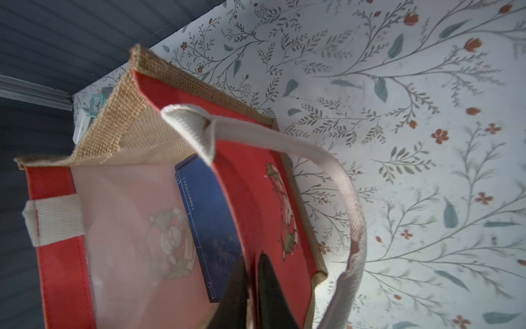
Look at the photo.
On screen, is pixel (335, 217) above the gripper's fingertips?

Yes.

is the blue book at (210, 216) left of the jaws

Yes

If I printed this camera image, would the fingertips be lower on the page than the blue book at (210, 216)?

Yes.

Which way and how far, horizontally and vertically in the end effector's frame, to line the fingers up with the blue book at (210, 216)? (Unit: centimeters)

Move 6.5cm to the left and 9.5cm down.

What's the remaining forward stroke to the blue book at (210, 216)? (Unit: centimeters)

14.0cm along the approach axis.

